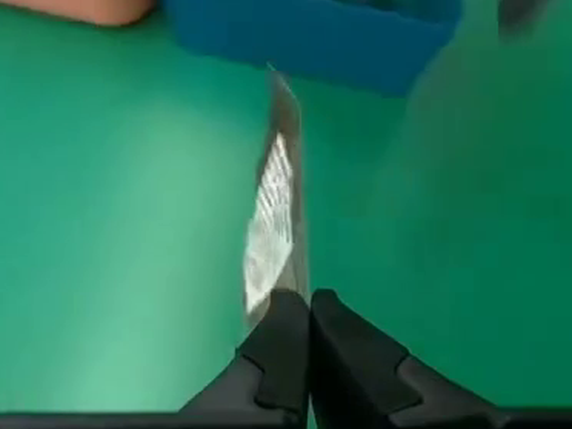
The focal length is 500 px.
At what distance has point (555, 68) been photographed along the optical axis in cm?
40.0

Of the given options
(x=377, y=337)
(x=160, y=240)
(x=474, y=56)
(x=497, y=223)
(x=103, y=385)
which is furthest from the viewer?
(x=474, y=56)

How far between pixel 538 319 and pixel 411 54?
177 millimetres

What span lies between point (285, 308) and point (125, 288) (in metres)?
0.18

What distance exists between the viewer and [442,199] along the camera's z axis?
0.32 meters

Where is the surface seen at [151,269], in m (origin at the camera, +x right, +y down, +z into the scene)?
(-0.071, 0.029, 0.259)

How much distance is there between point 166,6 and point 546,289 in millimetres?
290

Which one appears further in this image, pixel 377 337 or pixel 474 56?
pixel 474 56

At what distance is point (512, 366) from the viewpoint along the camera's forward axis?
272mm

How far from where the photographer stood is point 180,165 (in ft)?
0.97

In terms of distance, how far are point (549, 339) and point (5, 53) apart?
37.4 cm

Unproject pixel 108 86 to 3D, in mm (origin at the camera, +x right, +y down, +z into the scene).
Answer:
(-114, -82, 315)

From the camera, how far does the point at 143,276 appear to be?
0.26 metres

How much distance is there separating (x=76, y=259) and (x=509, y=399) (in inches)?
9.37

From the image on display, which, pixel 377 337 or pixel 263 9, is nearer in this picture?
pixel 377 337

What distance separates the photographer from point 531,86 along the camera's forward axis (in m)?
0.39

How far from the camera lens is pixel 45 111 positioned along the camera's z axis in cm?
29.6

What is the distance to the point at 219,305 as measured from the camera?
0.26 meters

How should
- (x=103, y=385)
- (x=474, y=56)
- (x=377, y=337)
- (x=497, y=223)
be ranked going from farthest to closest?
1. (x=474, y=56)
2. (x=497, y=223)
3. (x=103, y=385)
4. (x=377, y=337)

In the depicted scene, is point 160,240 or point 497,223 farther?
point 497,223

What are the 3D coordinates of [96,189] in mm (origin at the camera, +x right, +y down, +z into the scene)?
(-108, -14, 276)

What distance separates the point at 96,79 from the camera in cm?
31.7

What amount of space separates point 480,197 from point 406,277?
8.2 cm
